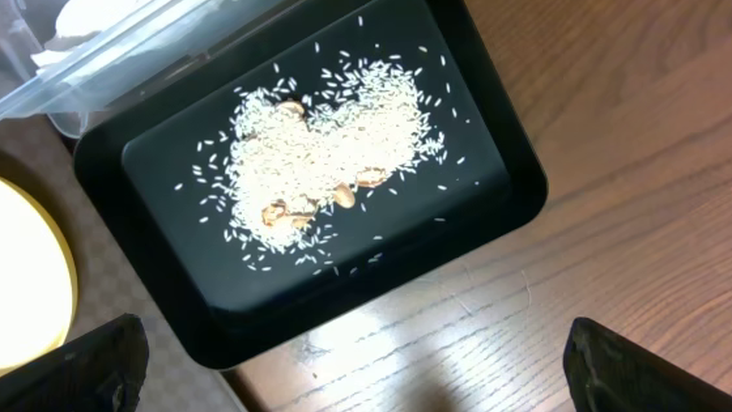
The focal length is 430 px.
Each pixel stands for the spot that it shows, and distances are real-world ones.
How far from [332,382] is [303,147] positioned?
0.190m

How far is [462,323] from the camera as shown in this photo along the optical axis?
1.094ft

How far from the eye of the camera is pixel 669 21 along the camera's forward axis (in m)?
0.291

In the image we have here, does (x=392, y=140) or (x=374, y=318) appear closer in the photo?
(x=392, y=140)

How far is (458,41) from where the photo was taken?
0.283 metres

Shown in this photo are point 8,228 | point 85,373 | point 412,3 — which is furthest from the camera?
point 8,228

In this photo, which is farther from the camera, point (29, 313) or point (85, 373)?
point (29, 313)

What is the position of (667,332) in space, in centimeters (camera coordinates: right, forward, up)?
(23.2, 33.5, -9.8)

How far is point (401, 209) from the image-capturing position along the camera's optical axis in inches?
12.33

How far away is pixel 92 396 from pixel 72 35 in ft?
0.934

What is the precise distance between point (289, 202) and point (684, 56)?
293mm

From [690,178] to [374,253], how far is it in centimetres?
23.5

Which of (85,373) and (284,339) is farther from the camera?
(284,339)

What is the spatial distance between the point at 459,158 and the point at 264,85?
148 millimetres

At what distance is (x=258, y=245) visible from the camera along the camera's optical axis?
1.044 ft

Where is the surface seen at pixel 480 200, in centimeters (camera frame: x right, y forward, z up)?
(8.3, 31.2, 0.4)

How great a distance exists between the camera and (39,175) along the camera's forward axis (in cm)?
30.9

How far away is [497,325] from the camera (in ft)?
1.095

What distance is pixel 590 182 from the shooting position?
1.025 ft

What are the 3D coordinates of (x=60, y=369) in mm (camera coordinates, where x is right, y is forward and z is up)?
(-50, 68, -27)

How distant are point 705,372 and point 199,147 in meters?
0.425

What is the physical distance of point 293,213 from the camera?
0.313m

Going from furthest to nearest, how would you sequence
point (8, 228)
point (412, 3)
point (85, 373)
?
point (8, 228)
point (412, 3)
point (85, 373)
